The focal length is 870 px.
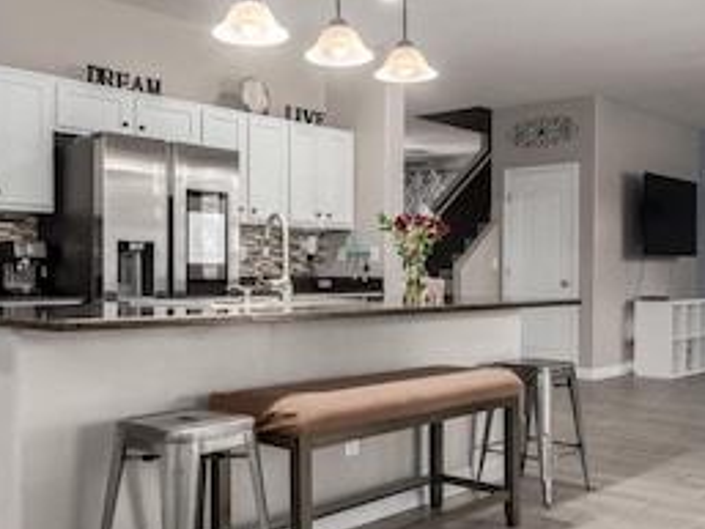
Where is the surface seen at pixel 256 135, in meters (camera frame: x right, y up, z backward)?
(-0.67, 0.91, -6.22)

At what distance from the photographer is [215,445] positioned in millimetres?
2588

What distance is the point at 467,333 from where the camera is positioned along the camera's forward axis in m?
4.35

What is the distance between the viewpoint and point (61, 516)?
107 inches

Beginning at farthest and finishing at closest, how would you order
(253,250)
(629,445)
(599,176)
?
(599,176)
(253,250)
(629,445)

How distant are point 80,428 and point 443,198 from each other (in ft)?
27.1

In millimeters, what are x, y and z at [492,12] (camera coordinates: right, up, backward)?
(939, 1679, -5810)

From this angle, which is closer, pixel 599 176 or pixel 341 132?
pixel 341 132

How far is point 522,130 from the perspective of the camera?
920cm

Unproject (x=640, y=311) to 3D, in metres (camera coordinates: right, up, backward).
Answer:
(2.99, -0.49, -8.94)

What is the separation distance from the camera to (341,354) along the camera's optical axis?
11.8ft

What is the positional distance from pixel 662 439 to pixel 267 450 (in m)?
3.14

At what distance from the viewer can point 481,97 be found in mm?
8701

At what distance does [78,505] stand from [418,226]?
194 cm

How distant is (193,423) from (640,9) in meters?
4.45

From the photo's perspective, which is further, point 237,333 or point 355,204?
point 355,204

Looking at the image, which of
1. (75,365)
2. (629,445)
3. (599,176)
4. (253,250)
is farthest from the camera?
(599,176)

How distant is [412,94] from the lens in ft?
28.2

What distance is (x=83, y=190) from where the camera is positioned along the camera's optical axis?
4.99 meters

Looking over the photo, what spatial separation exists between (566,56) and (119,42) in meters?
3.45

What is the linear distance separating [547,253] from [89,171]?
5.37 metres

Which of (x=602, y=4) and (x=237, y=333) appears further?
(x=602, y=4)

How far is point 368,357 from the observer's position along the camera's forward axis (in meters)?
3.73
